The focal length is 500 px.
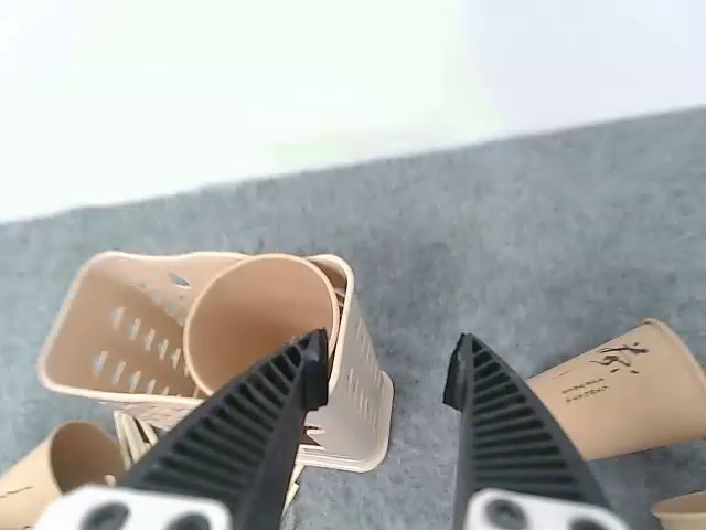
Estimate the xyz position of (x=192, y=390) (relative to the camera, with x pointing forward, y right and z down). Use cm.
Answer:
(33.9, -11.7, 8.5)

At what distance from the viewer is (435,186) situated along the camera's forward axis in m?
0.43

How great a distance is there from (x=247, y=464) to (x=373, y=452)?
26.1 cm

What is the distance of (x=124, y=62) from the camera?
0.38 metres

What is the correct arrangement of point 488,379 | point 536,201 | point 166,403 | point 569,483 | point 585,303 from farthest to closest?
point 536,201, point 585,303, point 166,403, point 488,379, point 569,483

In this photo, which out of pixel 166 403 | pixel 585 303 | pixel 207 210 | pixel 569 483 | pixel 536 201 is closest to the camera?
pixel 569 483

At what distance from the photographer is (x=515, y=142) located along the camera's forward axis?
43.8cm

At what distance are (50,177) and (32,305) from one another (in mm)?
123

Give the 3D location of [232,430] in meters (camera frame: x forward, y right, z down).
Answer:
(0.092, -0.025, 0.030)

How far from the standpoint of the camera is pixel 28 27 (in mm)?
340

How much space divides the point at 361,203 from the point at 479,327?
15.1 cm

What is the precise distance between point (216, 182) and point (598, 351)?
1.196 feet

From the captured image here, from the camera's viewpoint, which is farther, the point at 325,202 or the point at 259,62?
the point at 325,202

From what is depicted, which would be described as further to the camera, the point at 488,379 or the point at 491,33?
the point at 491,33

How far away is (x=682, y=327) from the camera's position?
34.3 cm

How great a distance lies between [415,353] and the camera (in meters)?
0.37

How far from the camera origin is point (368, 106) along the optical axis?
430mm

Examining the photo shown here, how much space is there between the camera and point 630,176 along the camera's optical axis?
402 millimetres

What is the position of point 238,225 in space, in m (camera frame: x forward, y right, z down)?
(0.455, -0.115, -0.037)

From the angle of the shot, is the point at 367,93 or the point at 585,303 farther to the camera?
the point at 367,93

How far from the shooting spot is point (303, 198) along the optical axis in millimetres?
456

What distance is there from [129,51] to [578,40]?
34.1cm

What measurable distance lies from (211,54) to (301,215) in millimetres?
147
